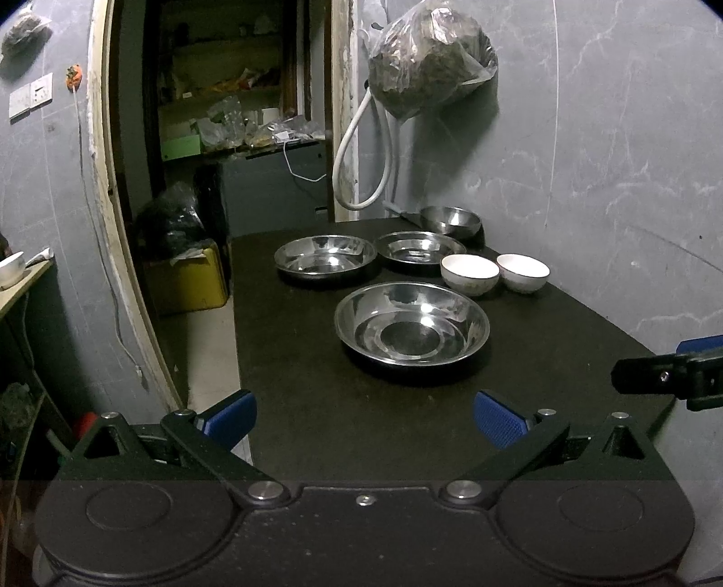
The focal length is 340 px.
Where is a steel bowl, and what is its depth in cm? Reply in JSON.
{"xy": [400, 323], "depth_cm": 39.4}
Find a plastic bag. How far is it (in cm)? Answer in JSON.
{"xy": [169, 227], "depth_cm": 158.7}
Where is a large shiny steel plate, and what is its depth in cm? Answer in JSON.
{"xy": [410, 247], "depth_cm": 61.5}
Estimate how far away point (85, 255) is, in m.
0.74
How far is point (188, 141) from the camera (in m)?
1.64
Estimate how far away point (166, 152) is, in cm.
161.6
